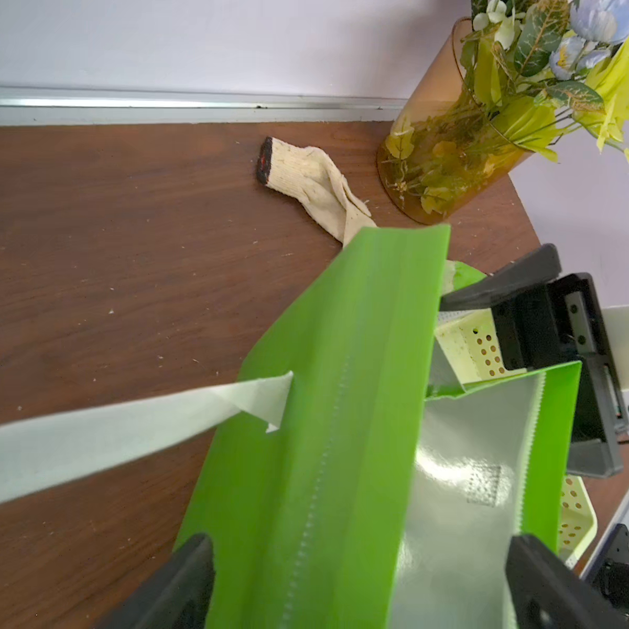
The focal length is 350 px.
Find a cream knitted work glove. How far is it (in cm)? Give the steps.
Position in the image: (299, 173)
Opposite edges: (303, 205), (334, 164)
Size in pixels = sqrt((334 - 303)^2 + (205 - 164)^2) = 51 px
Actual size ≈ 6.4 cm
Depth = focal length * actual size / size in pixels = 350 * 6.4 / 51 = 43.9 cm
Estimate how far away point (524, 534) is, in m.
0.091
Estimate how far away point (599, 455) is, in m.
0.216
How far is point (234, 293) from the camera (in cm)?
36.4
